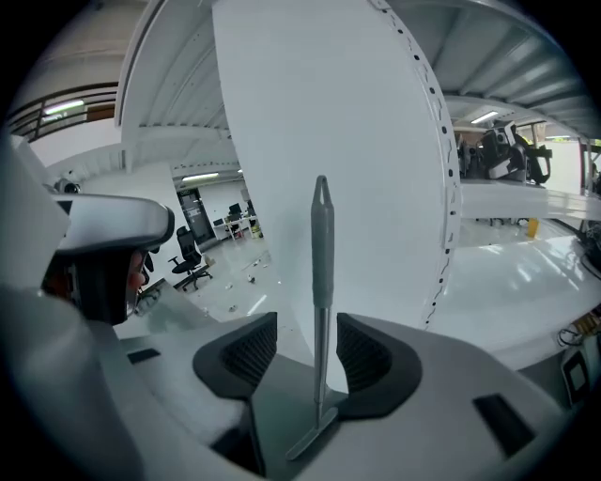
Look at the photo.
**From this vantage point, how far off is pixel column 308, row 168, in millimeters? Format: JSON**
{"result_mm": 144}

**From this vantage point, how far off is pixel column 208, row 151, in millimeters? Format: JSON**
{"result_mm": 2751}

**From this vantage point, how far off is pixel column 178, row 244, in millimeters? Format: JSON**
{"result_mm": 2465}

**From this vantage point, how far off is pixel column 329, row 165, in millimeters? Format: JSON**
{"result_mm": 137}

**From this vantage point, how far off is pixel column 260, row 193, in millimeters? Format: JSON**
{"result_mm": 179}

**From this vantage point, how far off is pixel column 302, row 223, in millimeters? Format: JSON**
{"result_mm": 173}

